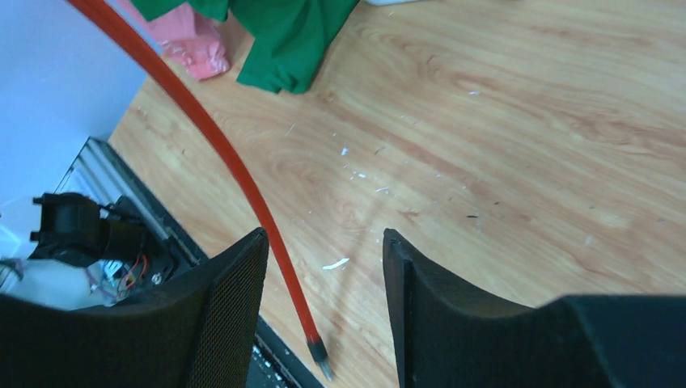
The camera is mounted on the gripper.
Which is the more distant of the spot at (305, 244) and the spot at (653, 146)?

The spot at (305, 244)

Give the depth of the spot at (104, 131) relative to the camera.

Approx. 72.4 cm

Tell me the distance between the camera and the spot at (387, 212).

Approx. 38.5 cm

distance from camera to the spot at (260, 84)?

Approx. 51.5 cm

Identify the one closer to the camera: the spot at (225, 255) or the spot at (631, 78).

The spot at (225, 255)

From the spot at (104, 131), how far is the spot at (225, 255)?

Approx. 77.9 cm

How far are the spot at (631, 78) and the spot at (653, 146) from each other?

Approx. 6.8 cm

